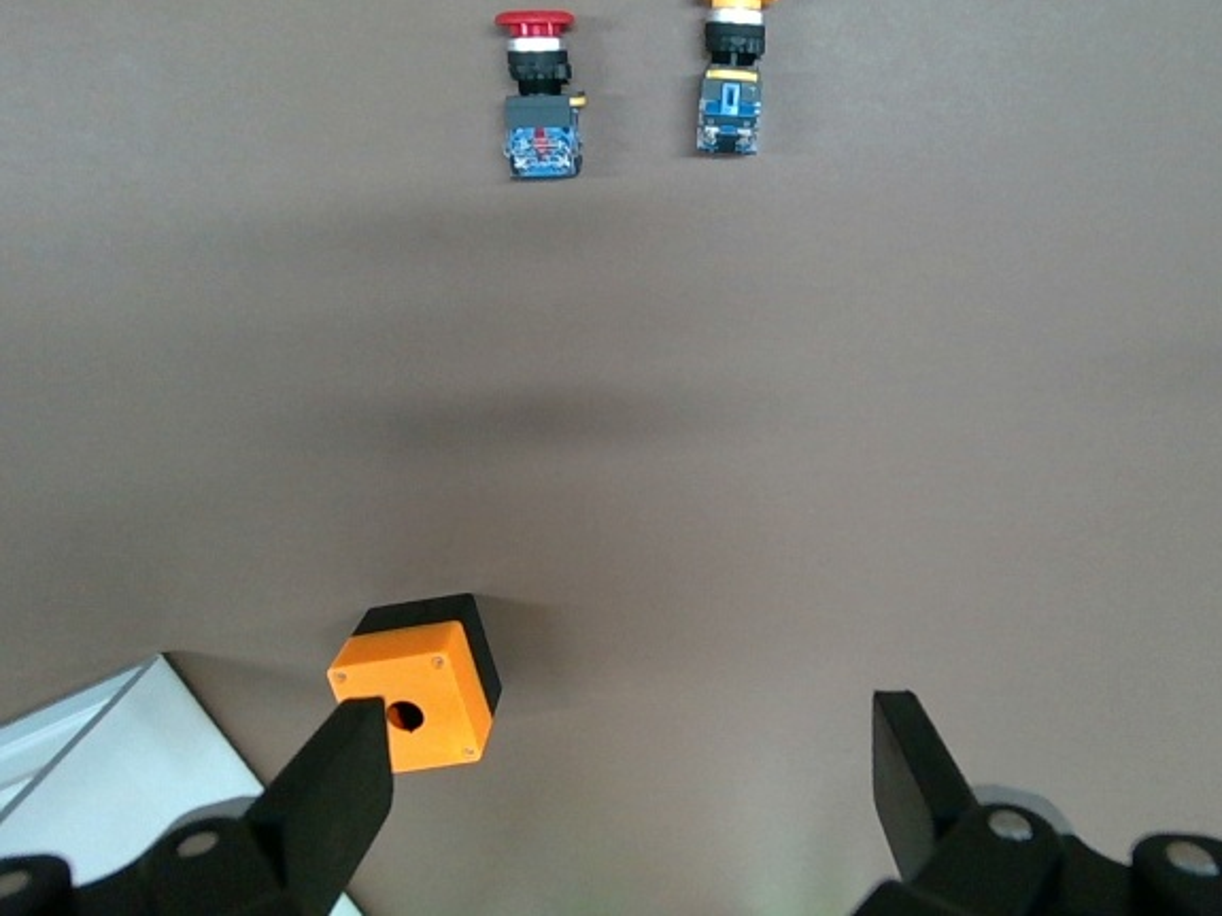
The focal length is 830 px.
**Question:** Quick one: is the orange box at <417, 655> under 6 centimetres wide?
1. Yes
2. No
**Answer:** 2

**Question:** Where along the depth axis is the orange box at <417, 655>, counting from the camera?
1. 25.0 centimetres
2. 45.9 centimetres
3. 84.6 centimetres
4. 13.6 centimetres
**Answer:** 2

